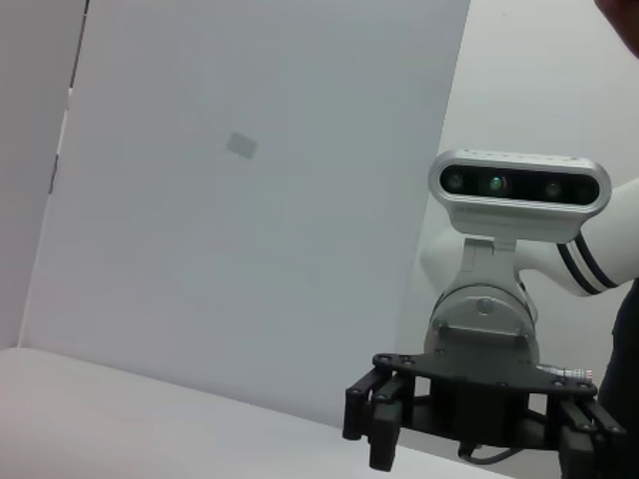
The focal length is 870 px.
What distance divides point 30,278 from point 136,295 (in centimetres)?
12.3

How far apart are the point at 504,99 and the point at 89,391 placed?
1.224 metres

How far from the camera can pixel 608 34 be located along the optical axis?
1.783m

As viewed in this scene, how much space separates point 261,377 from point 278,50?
0.352 metres

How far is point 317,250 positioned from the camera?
0.926 m

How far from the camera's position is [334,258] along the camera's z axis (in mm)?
924

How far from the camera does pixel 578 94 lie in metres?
1.798

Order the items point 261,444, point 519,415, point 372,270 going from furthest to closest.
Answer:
1. point 372,270
2. point 261,444
3. point 519,415

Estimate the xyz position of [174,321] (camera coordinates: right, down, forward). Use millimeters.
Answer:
(-158, 90, 949)

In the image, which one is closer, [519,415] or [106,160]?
[519,415]

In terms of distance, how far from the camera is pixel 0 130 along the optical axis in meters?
0.841

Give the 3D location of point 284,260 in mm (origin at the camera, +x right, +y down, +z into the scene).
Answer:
(-37, 22, 931)

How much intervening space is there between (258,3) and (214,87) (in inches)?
4.04

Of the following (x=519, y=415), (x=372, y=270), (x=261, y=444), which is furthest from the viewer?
(x=372, y=270)

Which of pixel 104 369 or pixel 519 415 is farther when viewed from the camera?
pixel 104 369

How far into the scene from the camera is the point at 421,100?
0.910 m

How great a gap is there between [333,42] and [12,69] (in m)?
0.327

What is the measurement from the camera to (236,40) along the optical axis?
36.84 inches

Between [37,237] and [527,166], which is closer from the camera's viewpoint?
[527,166]

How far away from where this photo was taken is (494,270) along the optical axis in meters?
0.512

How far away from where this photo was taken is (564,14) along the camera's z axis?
1797mm

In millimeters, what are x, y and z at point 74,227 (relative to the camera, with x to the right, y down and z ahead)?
(-273, -14, 965)

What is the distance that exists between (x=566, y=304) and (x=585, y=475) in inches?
59.40
